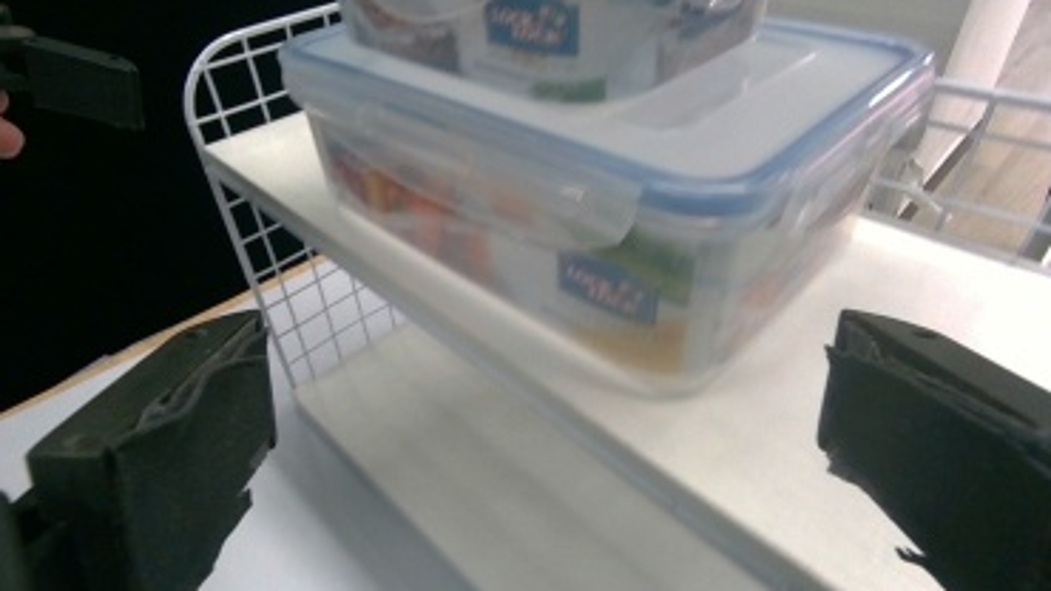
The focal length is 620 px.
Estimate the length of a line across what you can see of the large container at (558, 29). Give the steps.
Real span ~ 12.1 cm
Opposite edges: (350, 31), (754, 31)
Span in pixels = 754 - 350 = 404 px
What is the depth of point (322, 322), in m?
0.523
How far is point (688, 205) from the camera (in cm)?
12.9
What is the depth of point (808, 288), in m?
0.200
